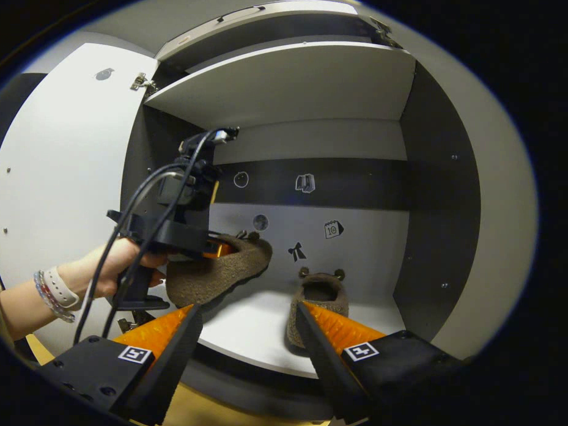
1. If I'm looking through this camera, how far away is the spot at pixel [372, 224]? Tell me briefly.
The spot at pixel [372, 224] appears at a camera distance of 36.9 centimetres.
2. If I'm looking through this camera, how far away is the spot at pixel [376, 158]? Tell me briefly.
The spot at pixel [376, 158] appears at a camera distance of 36.7 centimetres.
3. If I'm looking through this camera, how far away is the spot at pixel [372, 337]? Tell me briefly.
The spot at pixel [372, 337] appears at a camera distance of 8.2 centimetres.
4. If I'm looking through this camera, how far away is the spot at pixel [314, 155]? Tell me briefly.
The spot at pixel [314, 155] appears at a camera distance of 41.1 centimetres.
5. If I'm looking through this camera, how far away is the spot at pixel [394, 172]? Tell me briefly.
The spot at pixel [394, 172] appears at a camera distance of 35.4 centimetres.
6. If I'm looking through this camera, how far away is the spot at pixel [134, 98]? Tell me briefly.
The spot at pixel [134, 98] appears at a camera distance of 23.1 centimetres.
